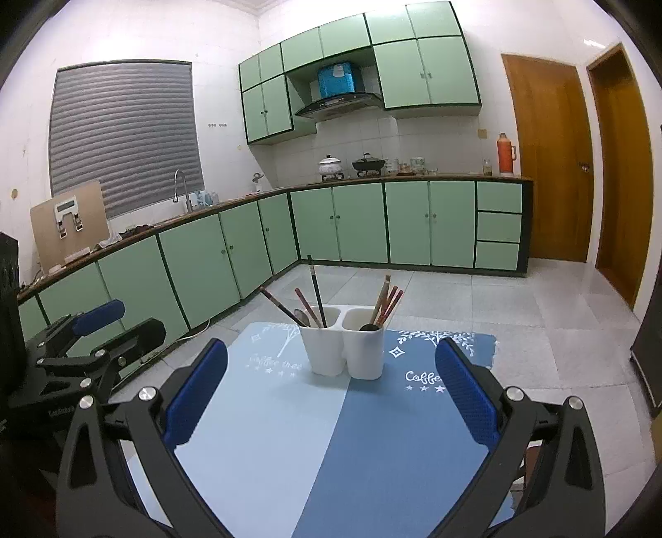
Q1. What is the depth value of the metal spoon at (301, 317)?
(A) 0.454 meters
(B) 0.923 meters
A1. A

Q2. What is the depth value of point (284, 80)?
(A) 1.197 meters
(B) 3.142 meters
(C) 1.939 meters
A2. C

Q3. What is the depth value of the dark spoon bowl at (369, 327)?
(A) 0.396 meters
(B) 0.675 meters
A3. A

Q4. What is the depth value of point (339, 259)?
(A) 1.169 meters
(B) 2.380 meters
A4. B

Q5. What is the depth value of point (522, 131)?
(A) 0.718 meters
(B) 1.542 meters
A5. B

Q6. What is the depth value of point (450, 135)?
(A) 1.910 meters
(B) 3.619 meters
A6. A

